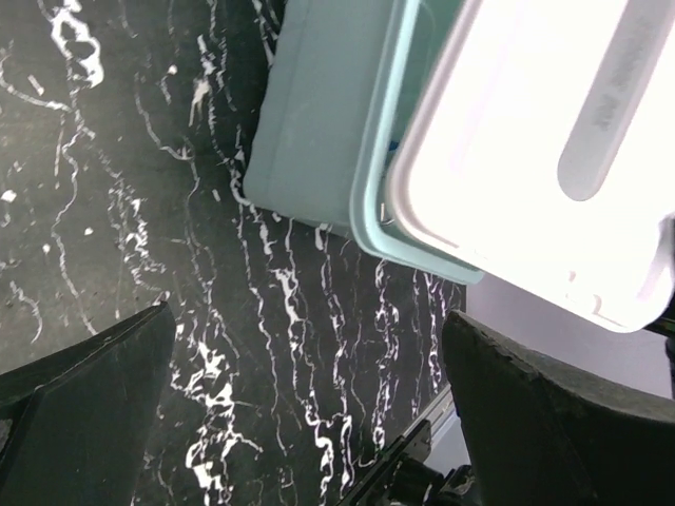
Pixel (x=191, y=370) and pixel (x=409, y=345): which one is nearer to the camera?
Answer:
pixel (x=191, y=370)
Can you tell if pixel (x=154, y=172) is closer to the camera than pixel (x=458, y=104)? (Y/N)
Answer:
N
is the camera less than 100 millimeters away from pixel (x=462, y=93)
(Y/N)
Answer:
N
